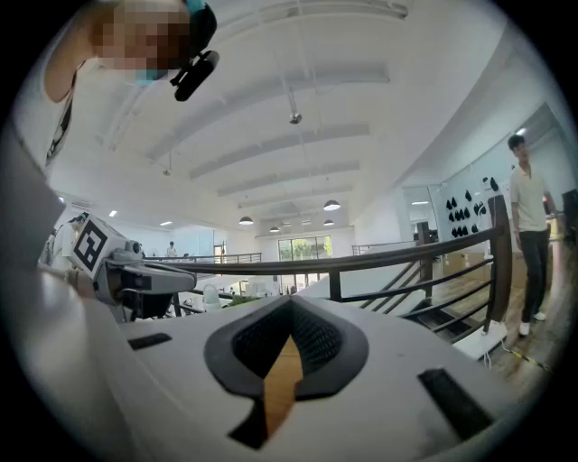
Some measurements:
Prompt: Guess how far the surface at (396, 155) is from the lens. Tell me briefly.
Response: Close to 2.01 metres.

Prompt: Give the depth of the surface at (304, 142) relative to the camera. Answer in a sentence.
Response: It's roughly 3.19 metres from the lens.

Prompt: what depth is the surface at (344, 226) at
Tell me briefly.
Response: Approximately 6.74 metres.

